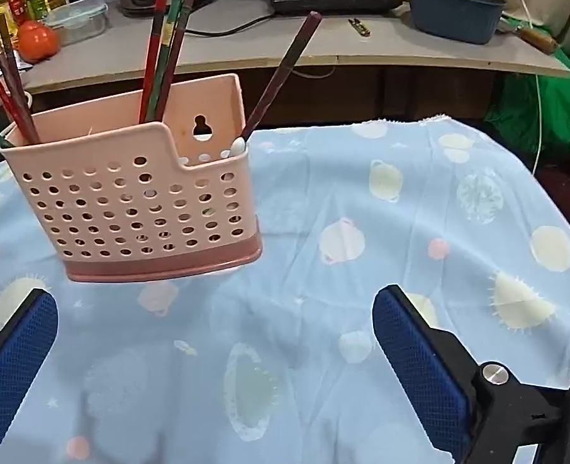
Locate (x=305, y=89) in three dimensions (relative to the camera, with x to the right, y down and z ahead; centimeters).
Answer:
(4.5, -27.2, 71.9)

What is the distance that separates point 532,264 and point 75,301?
413mm

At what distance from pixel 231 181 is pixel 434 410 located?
0.228 meters

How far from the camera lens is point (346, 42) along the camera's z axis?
23.84 inches

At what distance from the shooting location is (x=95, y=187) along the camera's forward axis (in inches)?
10.09

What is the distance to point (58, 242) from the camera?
0.967ft

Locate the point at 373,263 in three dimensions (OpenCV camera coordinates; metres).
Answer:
(0.077, 0.028, 0.331)

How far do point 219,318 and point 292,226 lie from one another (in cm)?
11.2

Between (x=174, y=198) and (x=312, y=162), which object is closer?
(x=174, y=198)

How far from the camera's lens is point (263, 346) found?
0.922ft

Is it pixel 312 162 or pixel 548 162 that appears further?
pixel 548 162

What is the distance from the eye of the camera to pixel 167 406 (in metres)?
0.250

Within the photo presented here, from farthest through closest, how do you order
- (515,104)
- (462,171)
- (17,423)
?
(515,104) > (462,171) > (17,423)

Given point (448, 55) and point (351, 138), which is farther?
point (448, 55)

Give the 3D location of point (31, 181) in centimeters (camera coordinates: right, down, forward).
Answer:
(-18.8, -3.4, 24.6)

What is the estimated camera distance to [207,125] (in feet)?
1.012

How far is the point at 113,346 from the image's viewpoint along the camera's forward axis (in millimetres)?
280

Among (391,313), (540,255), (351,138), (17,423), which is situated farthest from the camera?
(351,138)

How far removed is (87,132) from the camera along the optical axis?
11.23 inches

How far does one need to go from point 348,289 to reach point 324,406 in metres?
0.099

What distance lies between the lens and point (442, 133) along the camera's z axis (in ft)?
1.548

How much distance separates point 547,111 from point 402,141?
540 mm

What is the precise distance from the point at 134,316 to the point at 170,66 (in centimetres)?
20.1
